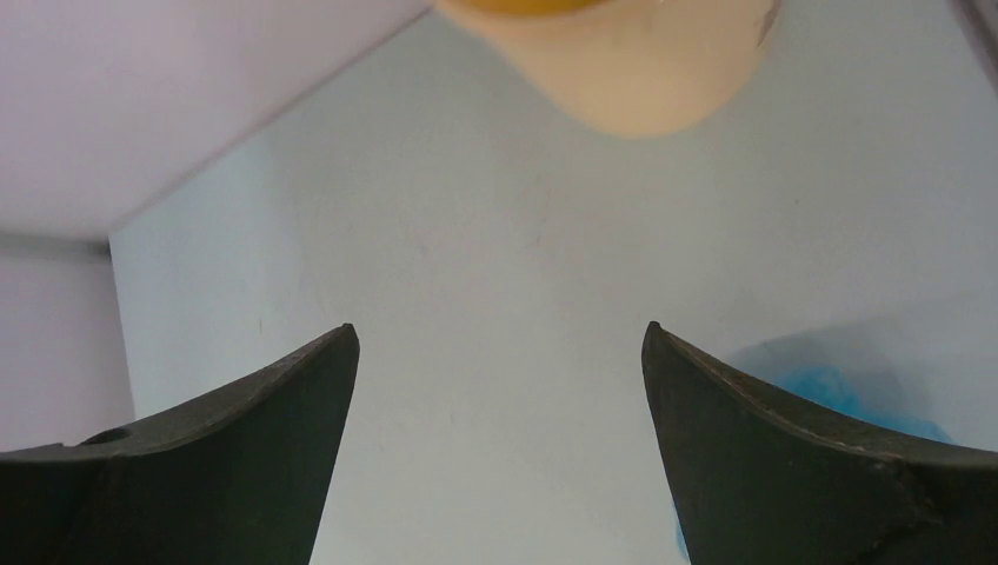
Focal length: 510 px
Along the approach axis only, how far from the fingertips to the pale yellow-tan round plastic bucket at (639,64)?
Only counting the approach direction, the pale yellow-tan round plastic bucket at (639,64) is forward of the fingertip plane by 21.4 centimeters.
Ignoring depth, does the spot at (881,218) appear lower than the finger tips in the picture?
No.
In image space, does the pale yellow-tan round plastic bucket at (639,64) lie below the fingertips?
No.
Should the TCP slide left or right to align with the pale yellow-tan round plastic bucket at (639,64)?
With the gripper as reference, the pale yellow-tan round plastic bucket at (639,64) sits to the right.
